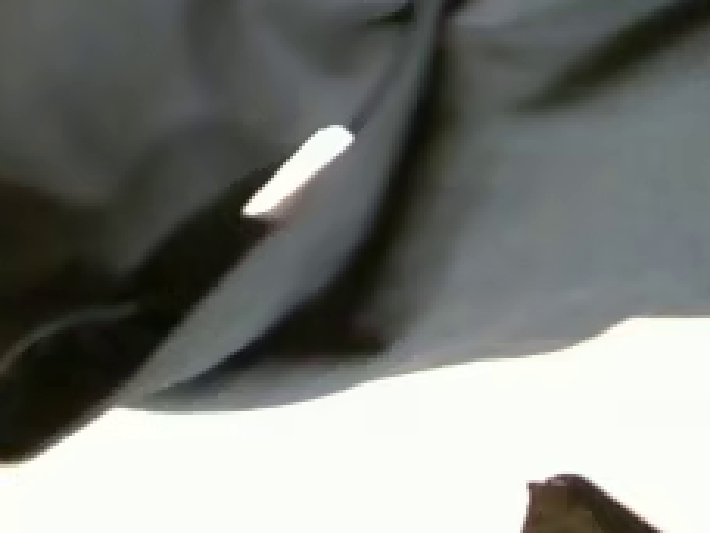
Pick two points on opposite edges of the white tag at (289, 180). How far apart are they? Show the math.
Actual size ≈ 2.8 cm
Edge pixels: (255, 216), (343, 127)
Size in pixels = √((343 - 255)² + (216 - 127)²) = 125 px
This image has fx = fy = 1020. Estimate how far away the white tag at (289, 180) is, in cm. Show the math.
Depth = focal length · actual size / size in pixels = 1020 · 2.8 / 125 = 22.8 cm
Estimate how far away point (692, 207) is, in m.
0.238
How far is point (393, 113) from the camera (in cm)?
22.8
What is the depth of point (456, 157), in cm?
22.7
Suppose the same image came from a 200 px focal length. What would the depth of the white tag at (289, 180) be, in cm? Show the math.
Depth = focal length · actual size / size in pixels = 200 · 2.8 / 125 = 4.5 cm
